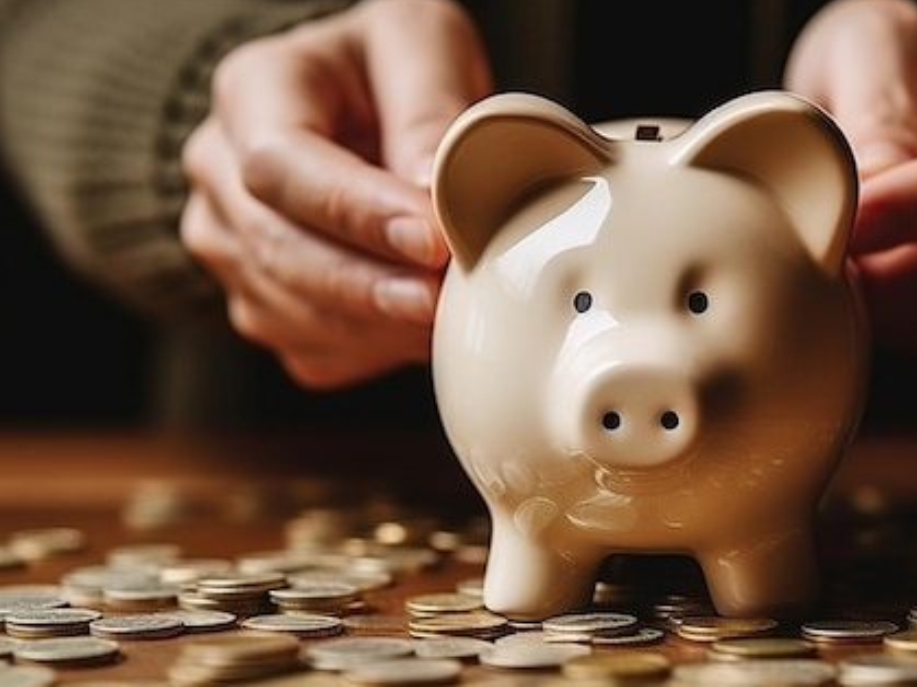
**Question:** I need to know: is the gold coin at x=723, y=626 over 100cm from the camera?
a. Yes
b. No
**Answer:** b

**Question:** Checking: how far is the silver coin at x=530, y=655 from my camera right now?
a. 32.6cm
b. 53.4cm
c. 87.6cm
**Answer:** b

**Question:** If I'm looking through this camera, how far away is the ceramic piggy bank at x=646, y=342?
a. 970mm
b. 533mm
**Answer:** b

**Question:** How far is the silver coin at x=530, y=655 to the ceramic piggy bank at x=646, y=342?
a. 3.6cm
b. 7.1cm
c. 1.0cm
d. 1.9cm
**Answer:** b

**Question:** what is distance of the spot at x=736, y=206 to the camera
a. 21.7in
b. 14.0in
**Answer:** a

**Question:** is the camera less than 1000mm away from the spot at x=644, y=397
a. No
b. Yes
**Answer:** b

